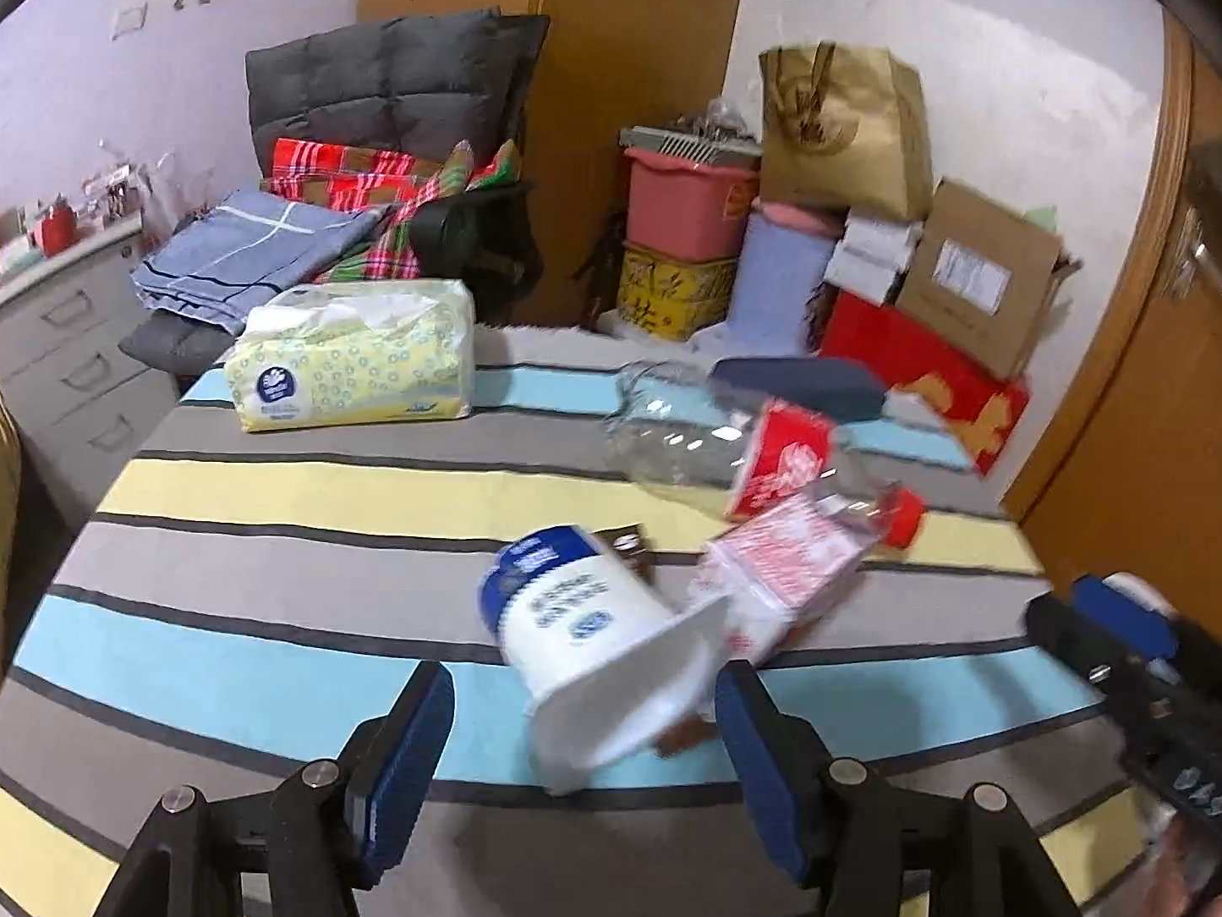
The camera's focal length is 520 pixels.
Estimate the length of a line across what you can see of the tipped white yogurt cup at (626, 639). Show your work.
Real span: about 5.8 cm
Endpoints: (518, 673), (729, 608)
Span in the image = sqrt((729 - 518)^2 + (673 - 608)^2) = 221 px
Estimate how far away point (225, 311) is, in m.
0.404
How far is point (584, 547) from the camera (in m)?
0.154
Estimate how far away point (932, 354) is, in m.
0.690
